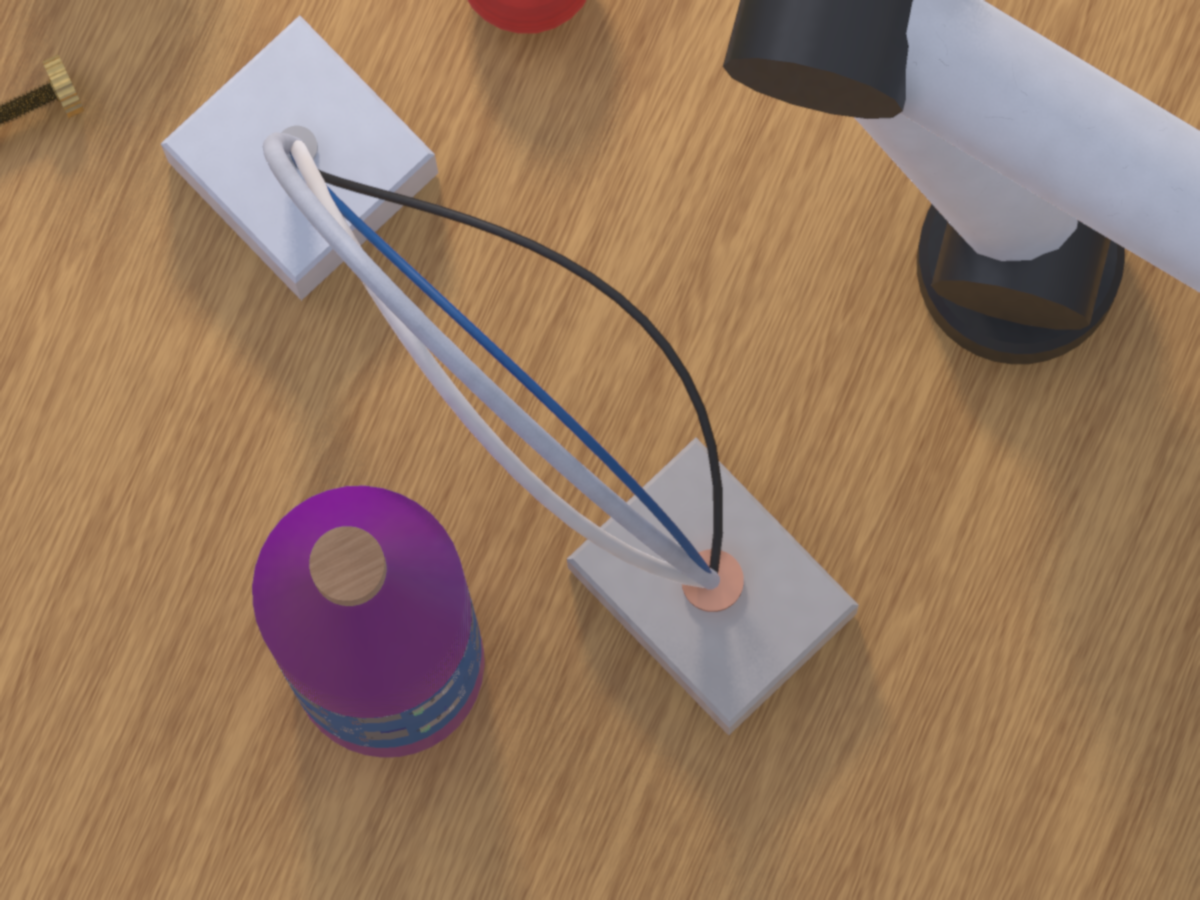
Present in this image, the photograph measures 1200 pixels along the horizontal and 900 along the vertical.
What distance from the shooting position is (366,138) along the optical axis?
2501 millimetres

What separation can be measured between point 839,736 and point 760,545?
9.6cm

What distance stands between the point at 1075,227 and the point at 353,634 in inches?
15.34

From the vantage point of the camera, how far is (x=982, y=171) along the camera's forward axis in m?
2.28

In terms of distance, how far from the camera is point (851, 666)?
250.2cm

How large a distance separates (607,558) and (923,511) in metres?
0.15

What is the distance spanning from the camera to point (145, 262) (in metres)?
2.54

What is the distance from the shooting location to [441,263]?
8.318 ft

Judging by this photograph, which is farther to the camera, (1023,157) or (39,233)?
(39,233)

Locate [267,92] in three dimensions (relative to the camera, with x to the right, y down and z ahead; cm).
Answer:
(-15.1, -16.2, 250.5)

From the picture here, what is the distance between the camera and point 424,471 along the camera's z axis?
8.266 feet

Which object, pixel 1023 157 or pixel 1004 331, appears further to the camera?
pixel 1004 331

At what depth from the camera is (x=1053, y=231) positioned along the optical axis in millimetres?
2382

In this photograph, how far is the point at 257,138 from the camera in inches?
98.50

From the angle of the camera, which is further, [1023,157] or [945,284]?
[945,284]

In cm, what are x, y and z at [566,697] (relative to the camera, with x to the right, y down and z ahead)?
(-1.5, 11.2, 250.2)

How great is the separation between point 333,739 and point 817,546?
237 mm
